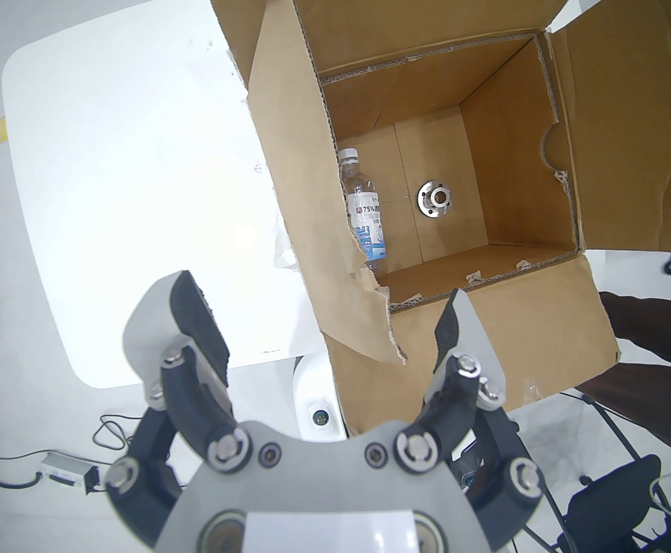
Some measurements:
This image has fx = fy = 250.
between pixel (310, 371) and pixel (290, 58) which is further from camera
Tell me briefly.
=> Pixel (310, 371).
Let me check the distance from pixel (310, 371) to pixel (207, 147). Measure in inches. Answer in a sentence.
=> The distance is about 24.6 in.
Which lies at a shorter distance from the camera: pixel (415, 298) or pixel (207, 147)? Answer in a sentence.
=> Pixel (415, 298) is in front.
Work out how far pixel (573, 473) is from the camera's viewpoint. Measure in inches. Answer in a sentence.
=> The camera is 48.3 in from pixel (573, 473).
